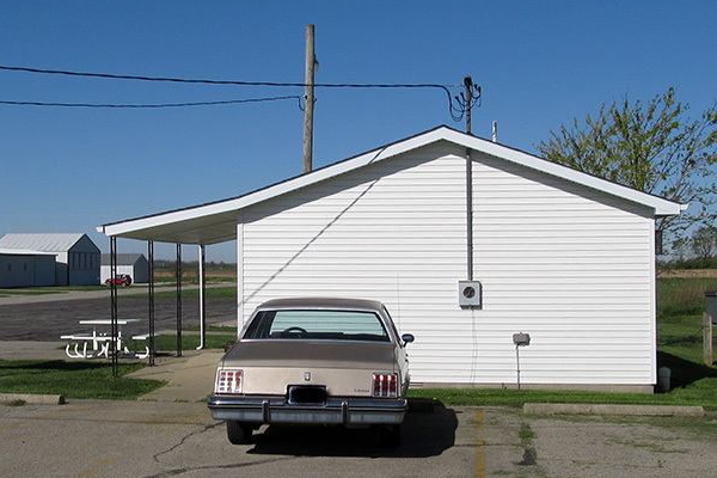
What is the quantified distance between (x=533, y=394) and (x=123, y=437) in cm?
640

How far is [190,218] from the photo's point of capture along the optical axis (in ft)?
50.2

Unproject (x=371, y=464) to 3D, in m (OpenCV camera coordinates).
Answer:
(0.11, 2.10, 8.95)

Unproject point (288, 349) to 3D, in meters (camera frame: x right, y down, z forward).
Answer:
(-0.69, 1.09, 9.41)

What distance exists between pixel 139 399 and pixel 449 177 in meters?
5.85

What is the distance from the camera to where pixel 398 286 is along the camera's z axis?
15.1m

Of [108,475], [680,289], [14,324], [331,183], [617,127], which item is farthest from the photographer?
[680,289]

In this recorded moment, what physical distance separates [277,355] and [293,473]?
1212 millimetres

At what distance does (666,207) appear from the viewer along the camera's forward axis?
14.7m

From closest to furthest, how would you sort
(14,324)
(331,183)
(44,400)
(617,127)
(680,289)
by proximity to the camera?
(44,400), (331,183), (617,127), (14,324), (680,289)

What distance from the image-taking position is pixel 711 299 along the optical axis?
3607cm

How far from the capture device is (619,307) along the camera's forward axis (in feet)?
49.1

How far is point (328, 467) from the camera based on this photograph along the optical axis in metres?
8.76

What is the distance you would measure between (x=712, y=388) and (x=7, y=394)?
10.9 m

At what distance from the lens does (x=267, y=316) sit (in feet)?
35.8

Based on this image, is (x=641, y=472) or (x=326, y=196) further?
(x=326, y=196)

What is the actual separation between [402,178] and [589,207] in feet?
9.48

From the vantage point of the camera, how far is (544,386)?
15.0 m

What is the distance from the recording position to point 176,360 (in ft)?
64.6

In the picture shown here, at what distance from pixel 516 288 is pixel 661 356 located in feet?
28.3

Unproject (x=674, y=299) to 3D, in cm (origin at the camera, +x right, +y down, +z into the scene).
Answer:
(1340, 259, 4213)

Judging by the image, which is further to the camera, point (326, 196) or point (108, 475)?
point (326, 196)

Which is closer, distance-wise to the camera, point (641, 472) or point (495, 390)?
point (641, 472)
